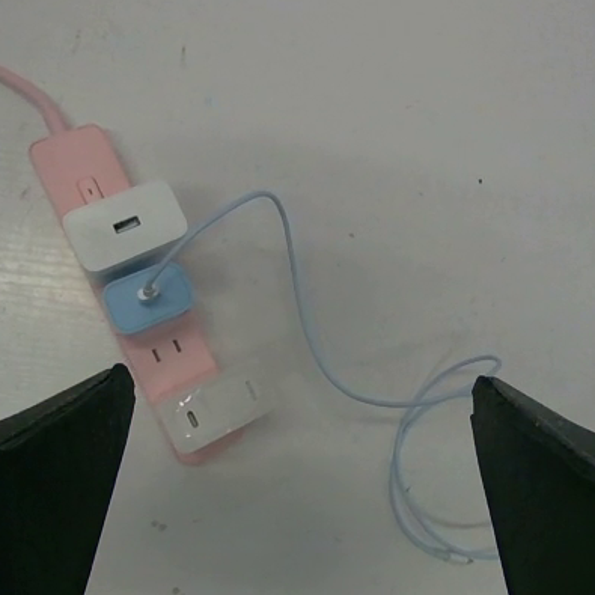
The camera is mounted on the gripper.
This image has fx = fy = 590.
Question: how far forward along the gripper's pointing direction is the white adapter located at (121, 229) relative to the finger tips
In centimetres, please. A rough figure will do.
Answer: 13

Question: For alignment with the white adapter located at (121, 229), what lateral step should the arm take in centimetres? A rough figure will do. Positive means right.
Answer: -9

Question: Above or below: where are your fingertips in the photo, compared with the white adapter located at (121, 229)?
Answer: below

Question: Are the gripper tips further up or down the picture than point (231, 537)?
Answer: up

